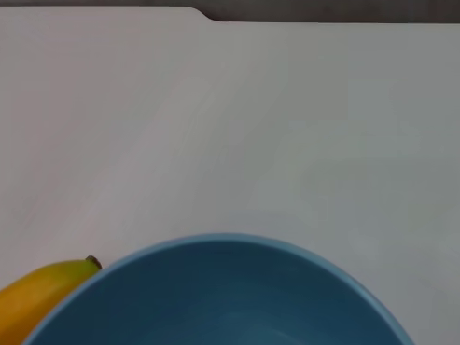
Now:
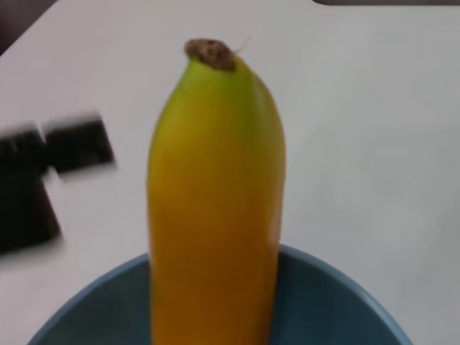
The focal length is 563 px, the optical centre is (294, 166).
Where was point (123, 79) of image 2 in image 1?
[22, 89]
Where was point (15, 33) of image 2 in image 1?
out of view
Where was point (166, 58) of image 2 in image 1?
[65, 68]
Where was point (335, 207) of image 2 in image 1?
[210, 199]
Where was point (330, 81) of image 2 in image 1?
[216, 88]
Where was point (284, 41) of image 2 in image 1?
[177, 52]
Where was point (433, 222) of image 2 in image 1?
[292, 207]
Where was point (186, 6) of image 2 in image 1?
[88, 20]
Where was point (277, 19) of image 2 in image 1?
[173, 32]
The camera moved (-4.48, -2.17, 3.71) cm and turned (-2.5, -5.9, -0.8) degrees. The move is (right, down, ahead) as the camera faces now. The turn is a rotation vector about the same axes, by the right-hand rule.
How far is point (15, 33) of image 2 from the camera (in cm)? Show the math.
Match in image 1: out of view, so can't triangulate
Estimated depth ≈ 84.4 cm
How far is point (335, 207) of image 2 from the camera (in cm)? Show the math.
Match in image 1: (210, 199)
Lens distortion: small
With the camera's turn undone = (210, 199) rotated by (2.5, 5.9, 0.8) degrees = (268, 173)
Disparity in x = 268 − 335 = -67 px
Pixels from centre = 268 − 294 = -26 px
Depth = (focal length × move right − pixels from centre × move ahead) ÷ disparity = (563 × (-4.48) − (-26) × 3.71) ÷ (-67) = (-2522.24 − (-96.46)) ÷ (-67) = -2425.78 ÷ (-67) = 36.2 cm
